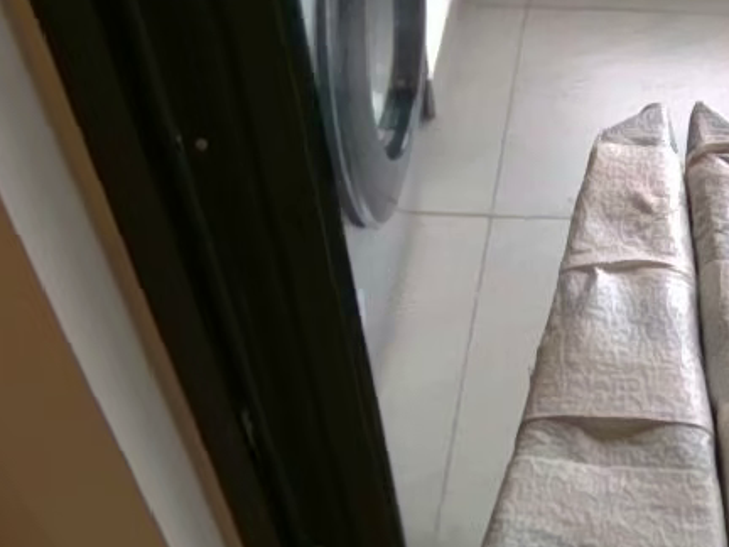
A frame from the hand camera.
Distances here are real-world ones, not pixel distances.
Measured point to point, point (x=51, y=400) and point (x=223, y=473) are 227 mm apart.
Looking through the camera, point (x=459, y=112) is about 1737 mm away.
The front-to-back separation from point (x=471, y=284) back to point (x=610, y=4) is 362 mm.
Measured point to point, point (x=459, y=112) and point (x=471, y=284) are 349 mm apart.
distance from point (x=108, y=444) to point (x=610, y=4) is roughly 1373 mm
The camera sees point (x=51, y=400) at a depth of 740 mm.
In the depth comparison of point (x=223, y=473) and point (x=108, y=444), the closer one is point (x=108, y=444).
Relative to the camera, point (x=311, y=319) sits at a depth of 861 mm.
